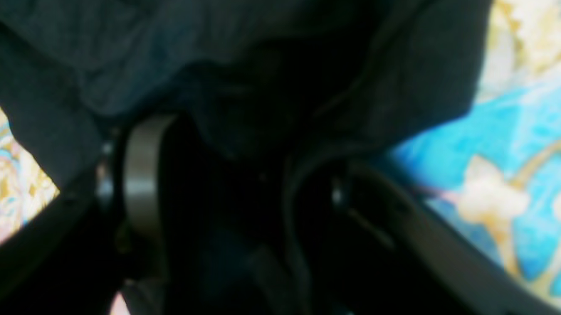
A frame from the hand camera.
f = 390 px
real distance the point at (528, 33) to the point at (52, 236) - 10.6 centimeters.
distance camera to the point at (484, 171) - 9.5 centimeters.
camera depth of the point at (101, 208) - 7.7 centimeters.
